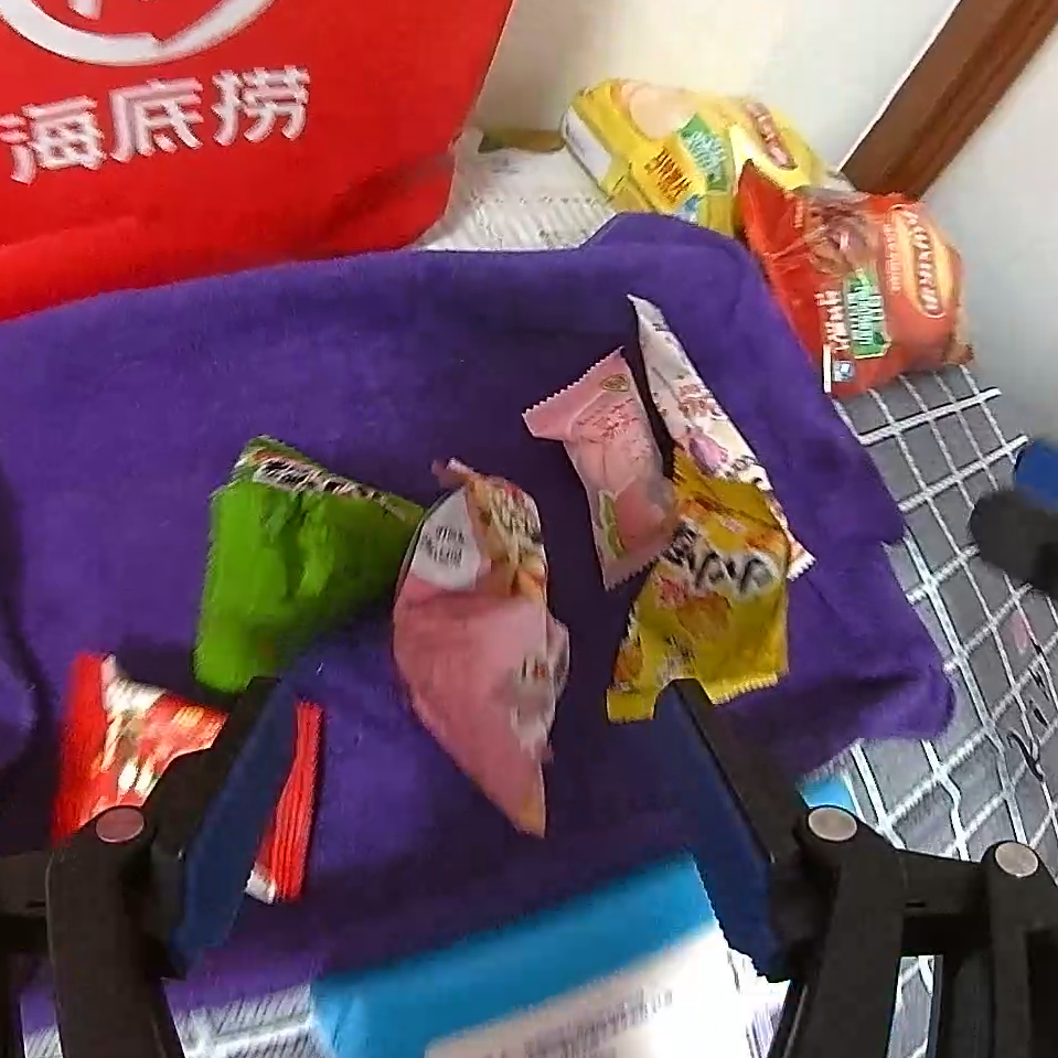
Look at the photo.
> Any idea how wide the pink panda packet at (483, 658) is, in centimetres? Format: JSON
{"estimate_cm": 4.4}
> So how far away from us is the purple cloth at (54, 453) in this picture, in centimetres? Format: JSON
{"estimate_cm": 19.2}
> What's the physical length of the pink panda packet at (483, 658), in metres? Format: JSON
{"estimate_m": 0.072}
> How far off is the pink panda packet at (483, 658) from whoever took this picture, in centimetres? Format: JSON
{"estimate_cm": 15.7}
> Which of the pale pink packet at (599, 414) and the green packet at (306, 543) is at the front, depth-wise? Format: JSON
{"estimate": "green packet"}
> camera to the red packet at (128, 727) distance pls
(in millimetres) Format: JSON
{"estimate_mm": 153}
